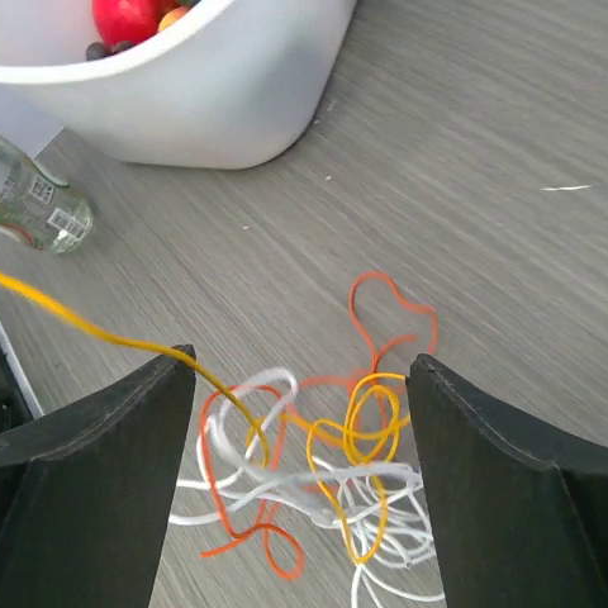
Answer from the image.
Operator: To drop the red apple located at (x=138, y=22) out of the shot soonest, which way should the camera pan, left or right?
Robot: right
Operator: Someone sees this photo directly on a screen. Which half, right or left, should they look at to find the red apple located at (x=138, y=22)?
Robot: left
